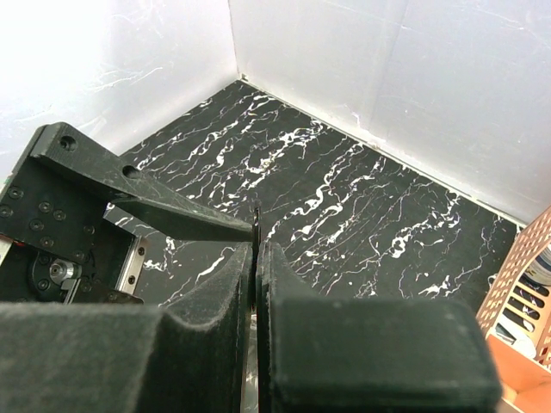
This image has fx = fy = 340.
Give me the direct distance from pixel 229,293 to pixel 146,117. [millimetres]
768 millimetres

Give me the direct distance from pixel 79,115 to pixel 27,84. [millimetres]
100 millimetres

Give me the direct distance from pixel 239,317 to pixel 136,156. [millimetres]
710 millimetres

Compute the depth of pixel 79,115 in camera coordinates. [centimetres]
64.5 centimetres

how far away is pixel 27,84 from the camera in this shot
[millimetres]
554 millimetres

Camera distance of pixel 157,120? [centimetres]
77.5 centimetres

